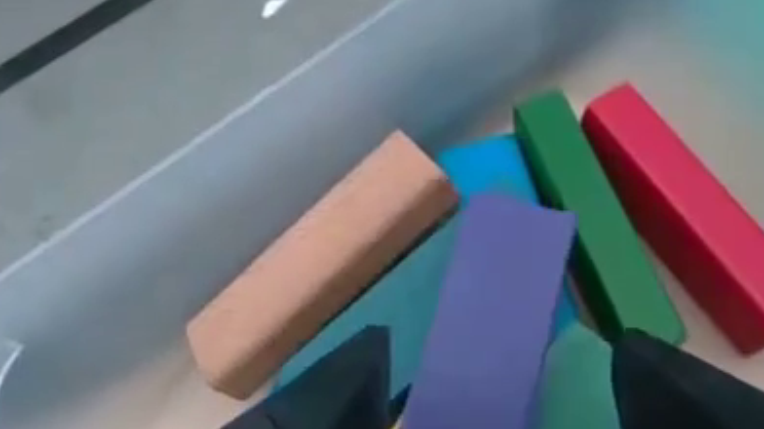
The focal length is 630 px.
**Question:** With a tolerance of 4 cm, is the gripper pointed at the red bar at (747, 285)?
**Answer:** no

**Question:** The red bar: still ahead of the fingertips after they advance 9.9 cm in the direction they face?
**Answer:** no

